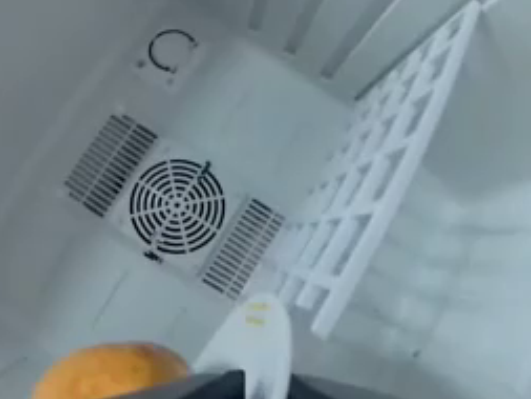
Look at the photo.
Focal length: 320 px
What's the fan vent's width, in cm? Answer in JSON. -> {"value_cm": 8}
